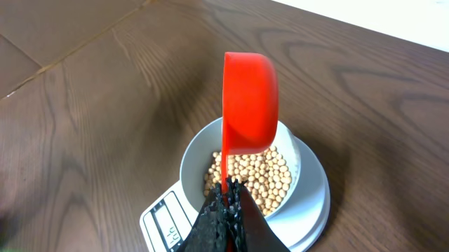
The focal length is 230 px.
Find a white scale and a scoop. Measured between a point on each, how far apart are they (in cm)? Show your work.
White scale: pixel (169, 217), depth ≈ 28.2 cm
Scoop: pixel (250, 80), depth ≈ 11.3 cm
Offset across the image ≈ 15.8 cm
Depth offset = 28.2 − 11.3 = 16.9 cm
Distance = √(offset across the image² + depth offset²) = √(15.8² + 16.9²) = 23.1 cm
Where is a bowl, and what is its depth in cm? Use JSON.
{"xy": [205, 144], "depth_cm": 26.2}
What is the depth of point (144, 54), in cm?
59.3
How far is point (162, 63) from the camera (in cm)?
53.7
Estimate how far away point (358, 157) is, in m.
0.267
